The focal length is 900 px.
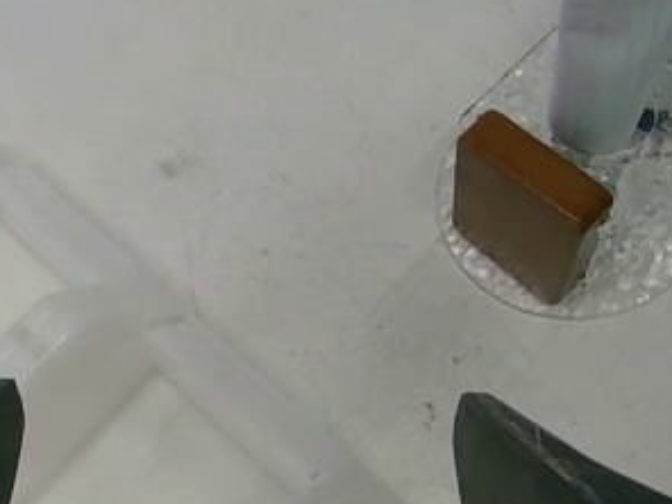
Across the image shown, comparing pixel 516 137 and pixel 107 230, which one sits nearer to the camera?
pixel 516 137

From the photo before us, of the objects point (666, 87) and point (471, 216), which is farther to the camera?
point (471, 216)

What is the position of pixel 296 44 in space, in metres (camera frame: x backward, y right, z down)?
(-0.466, -0.021, -0.106)

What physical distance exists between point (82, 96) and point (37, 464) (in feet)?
0.65

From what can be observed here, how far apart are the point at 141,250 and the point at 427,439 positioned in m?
0.16

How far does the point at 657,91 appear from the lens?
1.084 feet

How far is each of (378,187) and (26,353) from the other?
18.4 centimetres

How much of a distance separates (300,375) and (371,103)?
143 millimetres

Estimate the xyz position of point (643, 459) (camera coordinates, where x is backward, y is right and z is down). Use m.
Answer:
(-0.367, 0.124, 0.084)

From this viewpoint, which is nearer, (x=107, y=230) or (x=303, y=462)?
(x=303, y=462)

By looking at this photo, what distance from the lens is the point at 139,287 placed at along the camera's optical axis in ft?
1.23

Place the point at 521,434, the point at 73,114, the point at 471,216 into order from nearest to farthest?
the point at 521,434
the point at 471,216
the point at 73,114

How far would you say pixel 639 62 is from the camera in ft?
1.02

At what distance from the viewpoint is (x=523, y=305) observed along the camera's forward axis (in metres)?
0.40

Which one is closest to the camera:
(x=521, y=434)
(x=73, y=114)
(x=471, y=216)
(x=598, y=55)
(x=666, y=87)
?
(x=521, y=434)

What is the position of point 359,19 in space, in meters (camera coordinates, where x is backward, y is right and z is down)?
(-0.469, 0.011, -0.119)

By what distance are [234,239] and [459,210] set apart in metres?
0.11

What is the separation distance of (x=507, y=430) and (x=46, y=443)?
0.28 meters

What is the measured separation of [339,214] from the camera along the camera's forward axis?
424 mm

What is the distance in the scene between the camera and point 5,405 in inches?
5.61

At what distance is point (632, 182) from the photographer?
0.42 m

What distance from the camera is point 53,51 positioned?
479mm

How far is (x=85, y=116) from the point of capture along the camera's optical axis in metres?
0.46
